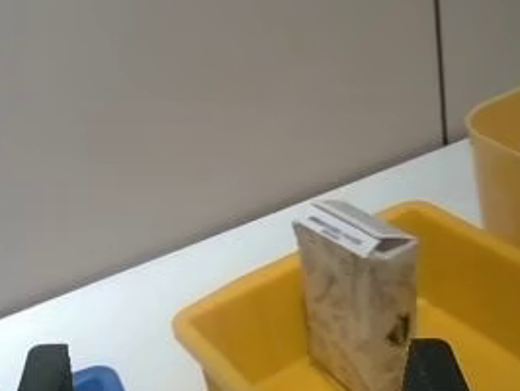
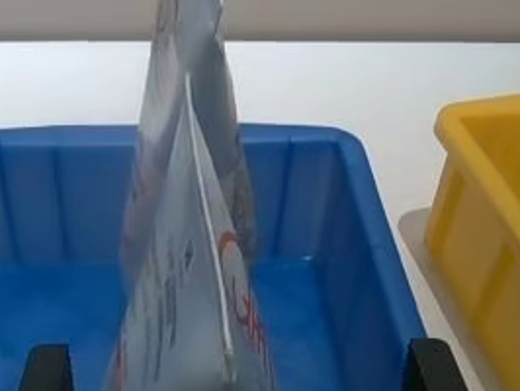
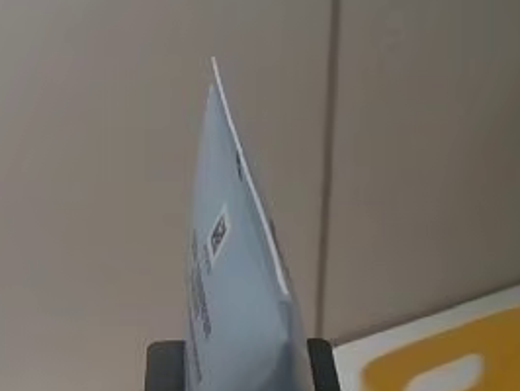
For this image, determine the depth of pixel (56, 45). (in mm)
513 millimetres
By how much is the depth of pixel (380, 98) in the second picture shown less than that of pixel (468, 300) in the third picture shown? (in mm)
384 millimetres
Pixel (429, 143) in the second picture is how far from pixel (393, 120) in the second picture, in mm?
28 millimetres
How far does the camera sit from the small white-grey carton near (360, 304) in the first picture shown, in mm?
418 millimetres
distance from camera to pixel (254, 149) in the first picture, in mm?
658 millimetres
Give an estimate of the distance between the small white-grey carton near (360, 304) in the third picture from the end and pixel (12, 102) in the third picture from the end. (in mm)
288 millimetres
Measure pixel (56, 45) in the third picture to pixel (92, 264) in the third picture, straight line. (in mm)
170 millimetres
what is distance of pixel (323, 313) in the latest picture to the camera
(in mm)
771 millimetres
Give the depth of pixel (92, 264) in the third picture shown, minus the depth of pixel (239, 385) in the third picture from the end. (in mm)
202 millimetres
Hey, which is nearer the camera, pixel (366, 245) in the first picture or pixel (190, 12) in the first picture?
Pixel (366, 245) in the first picture
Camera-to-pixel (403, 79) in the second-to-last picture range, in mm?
530 millimetres
